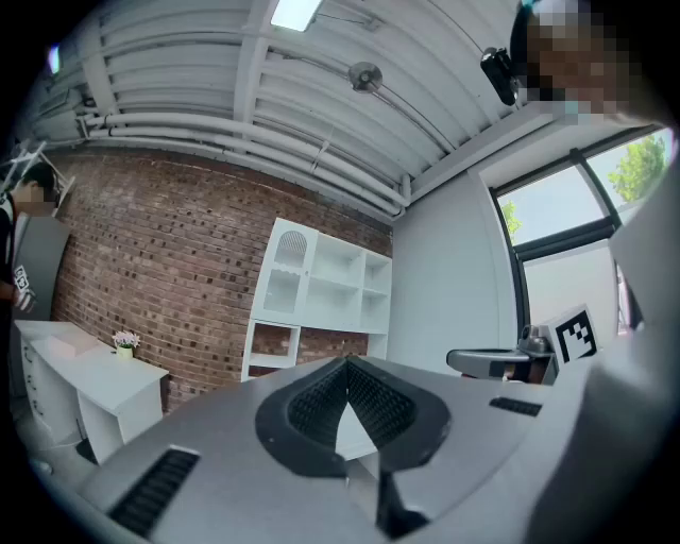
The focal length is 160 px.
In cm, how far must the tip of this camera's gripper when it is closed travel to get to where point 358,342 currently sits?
140.7

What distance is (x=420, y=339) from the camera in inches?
48.32

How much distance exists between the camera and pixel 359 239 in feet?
5.255

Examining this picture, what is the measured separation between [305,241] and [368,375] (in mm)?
989

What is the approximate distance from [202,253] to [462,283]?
1.926 metres

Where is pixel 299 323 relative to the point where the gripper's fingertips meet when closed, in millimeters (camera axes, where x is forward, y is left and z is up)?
(775, 247, -245)

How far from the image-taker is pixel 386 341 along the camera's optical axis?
1153 millimetres

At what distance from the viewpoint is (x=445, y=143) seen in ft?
3.440

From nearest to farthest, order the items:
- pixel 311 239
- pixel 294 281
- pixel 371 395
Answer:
pixel 371 395 → pixel 294 281 → pixel 311 239

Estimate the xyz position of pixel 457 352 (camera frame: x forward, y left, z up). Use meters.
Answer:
(0.164, -0.148, -0.102)

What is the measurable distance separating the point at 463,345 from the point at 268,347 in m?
1.398

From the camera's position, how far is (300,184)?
1408 mm

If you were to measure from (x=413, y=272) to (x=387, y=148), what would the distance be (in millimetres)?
1214

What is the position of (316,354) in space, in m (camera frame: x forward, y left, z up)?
(1.186, 0.194, -0.658)

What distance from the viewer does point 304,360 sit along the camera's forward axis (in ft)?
3.711

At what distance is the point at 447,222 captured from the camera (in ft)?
4.013

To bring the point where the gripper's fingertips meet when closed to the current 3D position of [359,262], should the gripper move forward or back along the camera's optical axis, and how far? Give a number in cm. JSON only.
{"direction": "forward", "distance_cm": 111.7}

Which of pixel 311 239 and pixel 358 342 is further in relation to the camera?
pixel 358 342

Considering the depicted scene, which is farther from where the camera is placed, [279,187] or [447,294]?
[279,187]

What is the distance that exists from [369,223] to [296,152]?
1008mm

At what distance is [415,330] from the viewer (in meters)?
1.285

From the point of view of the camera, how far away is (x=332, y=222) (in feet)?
4.897

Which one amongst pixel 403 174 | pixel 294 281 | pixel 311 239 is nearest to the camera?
pixel 294 281

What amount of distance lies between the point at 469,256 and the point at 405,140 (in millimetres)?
1136

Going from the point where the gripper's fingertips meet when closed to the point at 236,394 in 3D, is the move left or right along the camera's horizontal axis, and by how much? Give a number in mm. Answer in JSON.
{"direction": "left", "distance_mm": 57}

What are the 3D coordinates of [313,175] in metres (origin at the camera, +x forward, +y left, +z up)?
(1.309, 0.240, 0.871)
